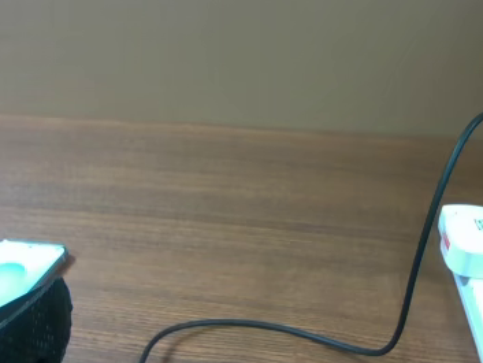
| the phone left-right relation to gripper | left |
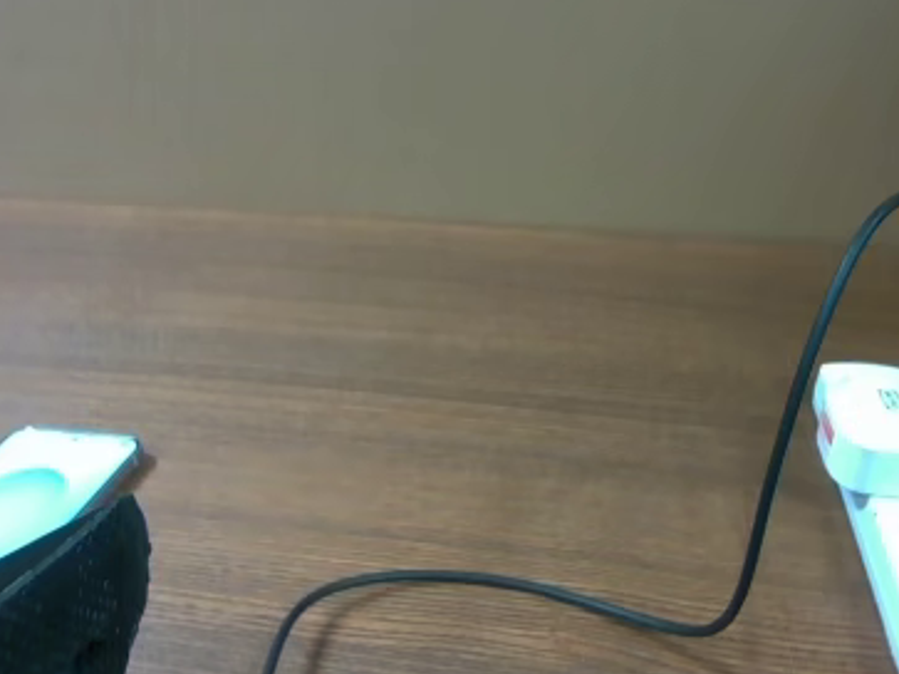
| the phone left-right relation to gripper | left |
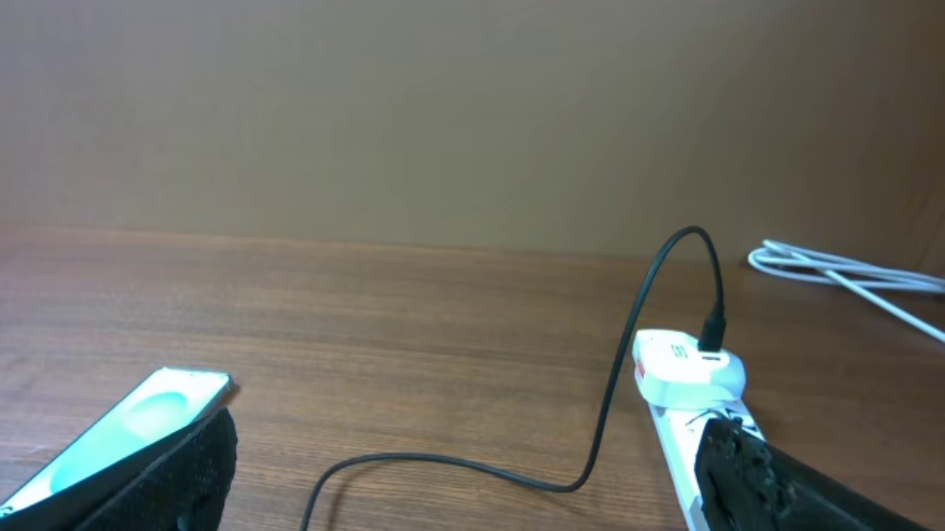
| the white adapter at (690, 378) left-right relation to gripper | right |
